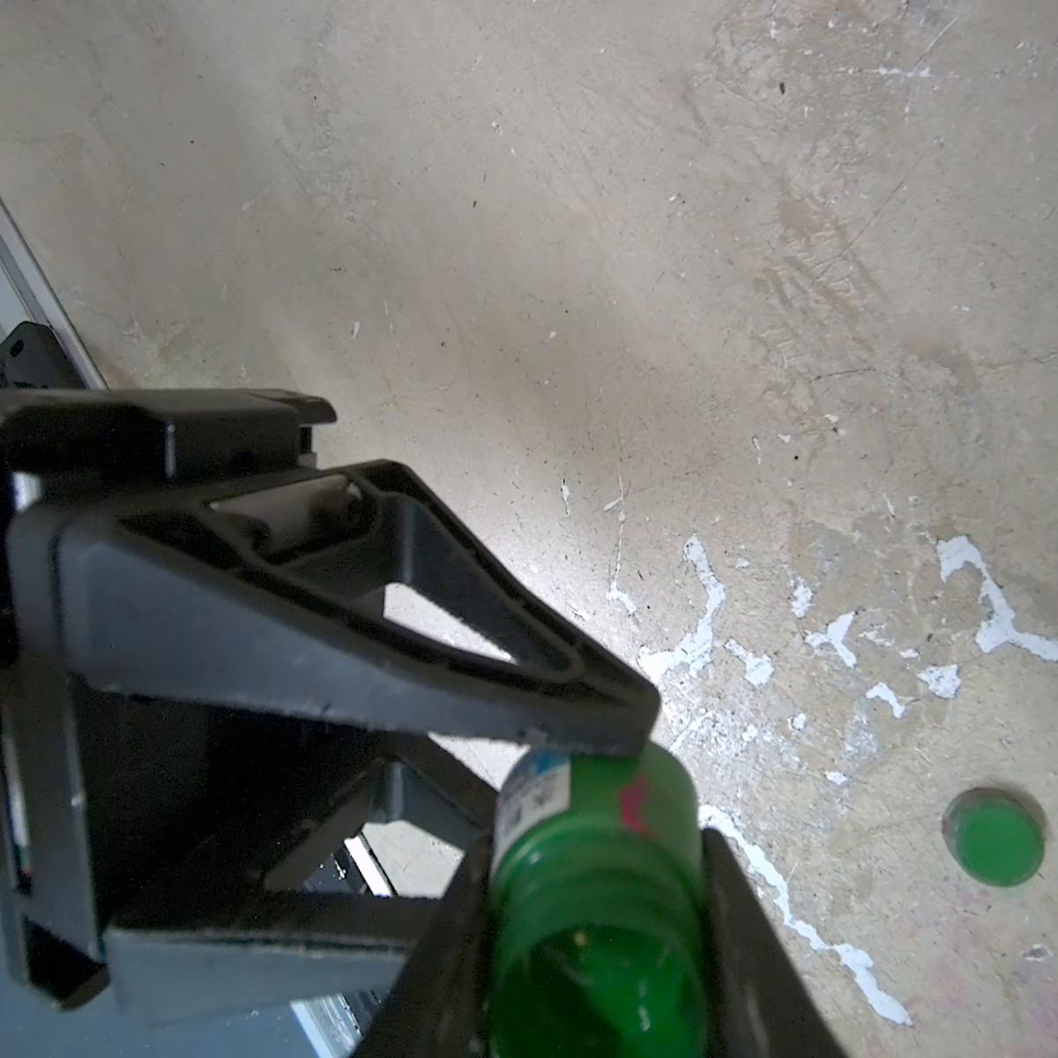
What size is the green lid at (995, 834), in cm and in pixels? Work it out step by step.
Real span ≈ 3.4 cm
Edges: (968, 872), (1020, 800)
Apparent span = √((1020 − 968)² + (872 − 800)²) = 89 px
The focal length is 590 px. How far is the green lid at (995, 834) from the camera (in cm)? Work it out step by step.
Distance = focal length × real span / apparent span = 590 × 3.4 / 89 = 22.5 cm
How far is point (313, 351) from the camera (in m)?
0.31
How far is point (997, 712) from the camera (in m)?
0.25
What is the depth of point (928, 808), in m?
0.25
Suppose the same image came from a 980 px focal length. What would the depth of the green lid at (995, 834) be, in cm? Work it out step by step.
Distance = focal length × real span / apparent span = 980 × 3.4 / 89 = 37.4 cm
